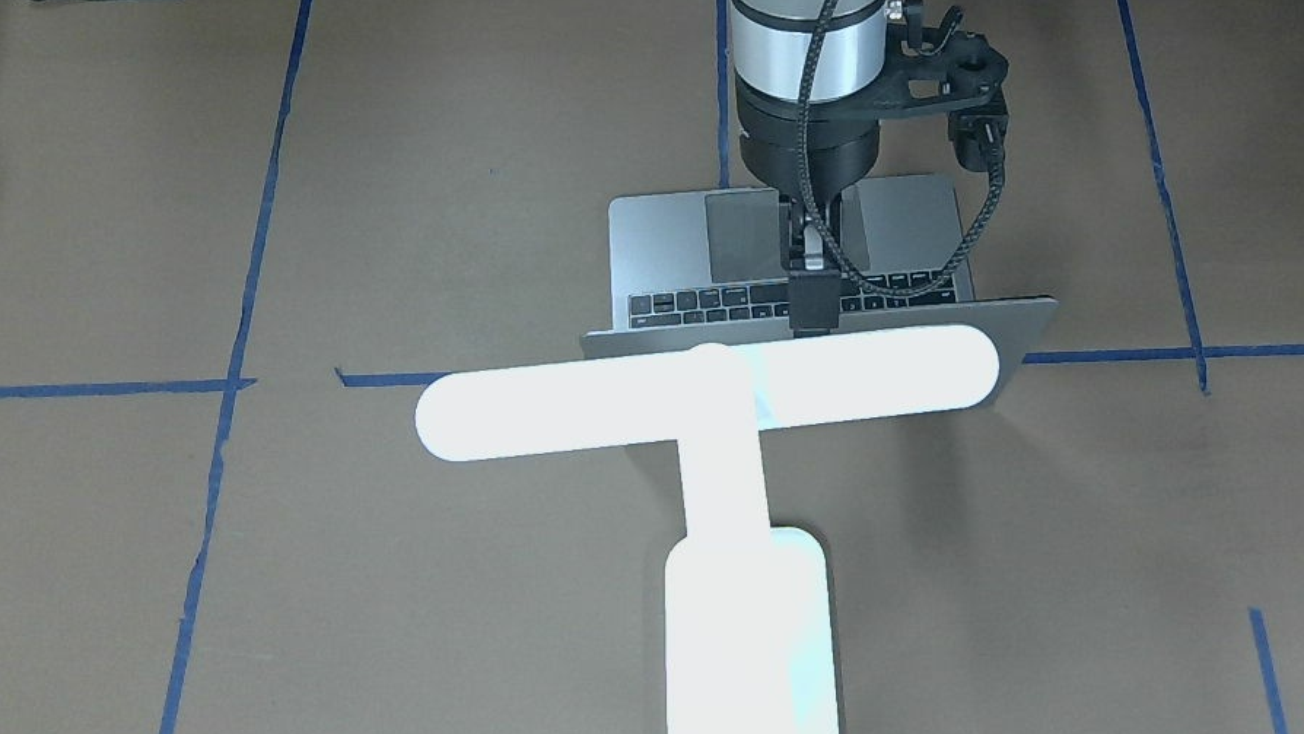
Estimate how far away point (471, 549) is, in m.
0.77
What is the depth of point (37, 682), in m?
0.72
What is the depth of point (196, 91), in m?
0.92
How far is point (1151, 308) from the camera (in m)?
0.88
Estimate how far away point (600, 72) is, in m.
0.95
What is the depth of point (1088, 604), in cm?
77.0
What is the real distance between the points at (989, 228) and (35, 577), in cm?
80.0
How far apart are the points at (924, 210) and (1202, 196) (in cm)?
26.1
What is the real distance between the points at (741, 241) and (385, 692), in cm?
43.5
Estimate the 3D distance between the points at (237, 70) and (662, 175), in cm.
40.8
